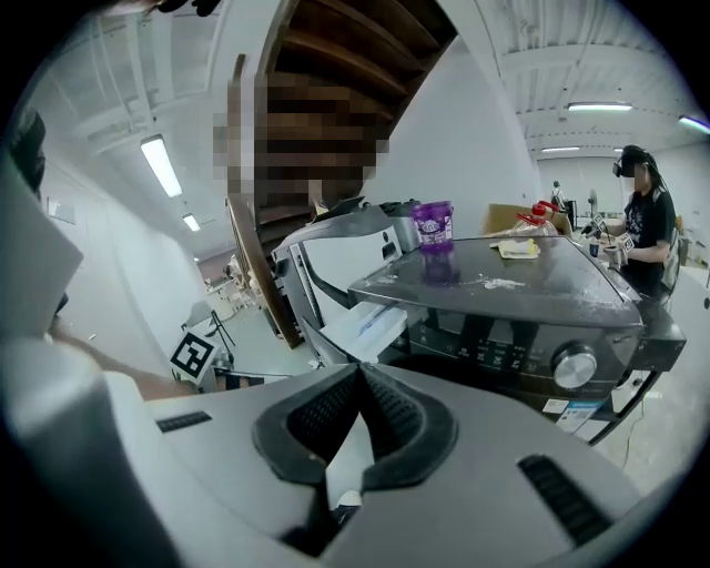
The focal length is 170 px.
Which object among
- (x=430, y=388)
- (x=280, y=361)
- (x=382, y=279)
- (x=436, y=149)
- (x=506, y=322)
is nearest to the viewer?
(x=430, y=388)

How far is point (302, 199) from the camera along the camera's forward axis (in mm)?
1528

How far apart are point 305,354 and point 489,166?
2293mm

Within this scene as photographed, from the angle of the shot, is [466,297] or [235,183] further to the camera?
[235,183]

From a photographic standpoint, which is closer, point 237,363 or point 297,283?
point 297,283

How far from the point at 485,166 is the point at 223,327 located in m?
3.348

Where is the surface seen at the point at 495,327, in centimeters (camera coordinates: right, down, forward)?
(18.7, 6.2, 19.2)

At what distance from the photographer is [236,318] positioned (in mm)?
3146

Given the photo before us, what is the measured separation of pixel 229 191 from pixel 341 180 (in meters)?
1.119

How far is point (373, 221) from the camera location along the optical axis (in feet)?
2.421

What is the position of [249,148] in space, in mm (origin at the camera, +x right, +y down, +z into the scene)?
(-743, -905, 824)

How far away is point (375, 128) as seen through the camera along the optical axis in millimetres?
1262

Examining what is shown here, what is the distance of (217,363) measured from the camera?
17.8 centimetres

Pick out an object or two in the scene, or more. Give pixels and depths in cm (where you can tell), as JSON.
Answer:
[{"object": "washing machine", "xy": [499, 292], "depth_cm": 23.0}, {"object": "detergent drawer", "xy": [361, 325]}, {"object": "purple tub", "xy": [433, 225], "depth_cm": 56.4}]

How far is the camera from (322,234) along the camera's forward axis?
0.667 metres

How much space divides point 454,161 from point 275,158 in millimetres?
1381

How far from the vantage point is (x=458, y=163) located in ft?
3.500

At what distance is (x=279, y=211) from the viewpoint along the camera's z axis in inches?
58.11
